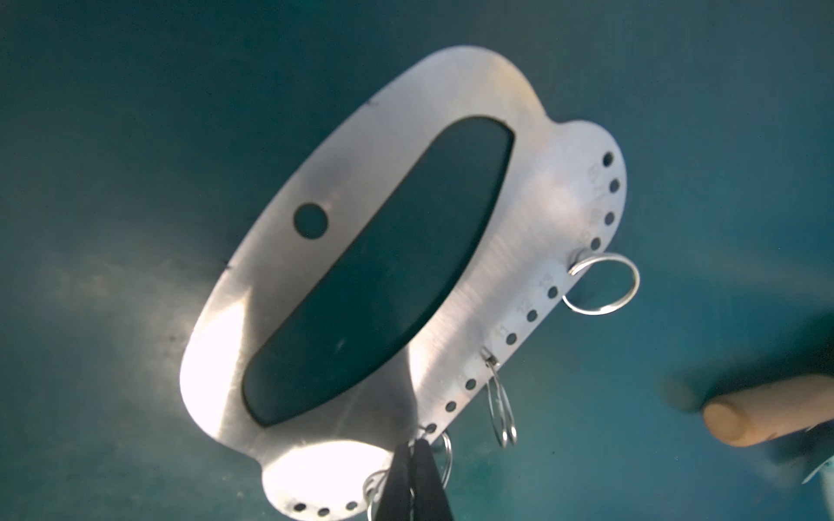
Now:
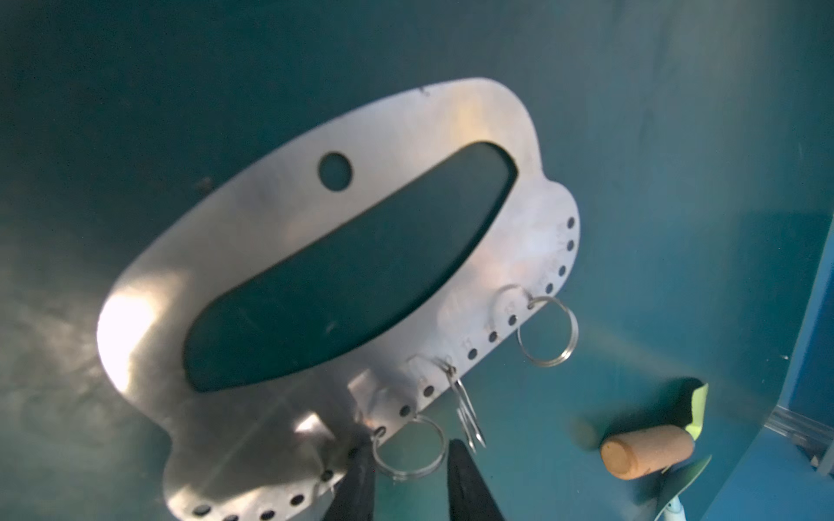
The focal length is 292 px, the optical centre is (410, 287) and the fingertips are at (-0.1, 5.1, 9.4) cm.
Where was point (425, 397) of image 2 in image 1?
[468, 390]
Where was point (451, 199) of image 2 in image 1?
[446, 190]
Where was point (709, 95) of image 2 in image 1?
out of view
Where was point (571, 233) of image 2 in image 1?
[611, 172]
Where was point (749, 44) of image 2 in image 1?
out of view
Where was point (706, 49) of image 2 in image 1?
out of view
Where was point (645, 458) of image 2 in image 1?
[767, 421]
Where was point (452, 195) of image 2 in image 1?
[447, 185]
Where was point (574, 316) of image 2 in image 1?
[635, 265]
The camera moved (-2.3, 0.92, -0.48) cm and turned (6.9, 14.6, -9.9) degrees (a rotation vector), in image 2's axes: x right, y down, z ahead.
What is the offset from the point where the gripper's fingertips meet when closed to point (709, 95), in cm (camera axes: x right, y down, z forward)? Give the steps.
In image 1: out of view, so can't triangulate
Depth by eye ≈ 13.2 cm
Right of the camera ≈ 13.5 cm
Down from the camera ≈ -8.2 cm
Offset = (right, down, depth) - fingertips = (13.5, -8.2, 13.2) - (-0.1, 5.1, 9.4) = (13.6, -13.3, 3.8) cm
If I closed now, would that point be between the fingertips? no
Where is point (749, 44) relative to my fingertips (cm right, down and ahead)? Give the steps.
In image 1: out of view, so can't triangulate
Depth by eye ≈ 13.6 cm
Right of the camera ≈ 15.7 cm
Down from the camera ≈ -10.6 cm
Offset = (right, down, depth) - fingertips = (15.7, -10.6, 13.6) - (-0.1, 5.1, 9.4) = (15.8, -15.7, 4.2) cm
If I closed now, would that point be between the fingertips? no
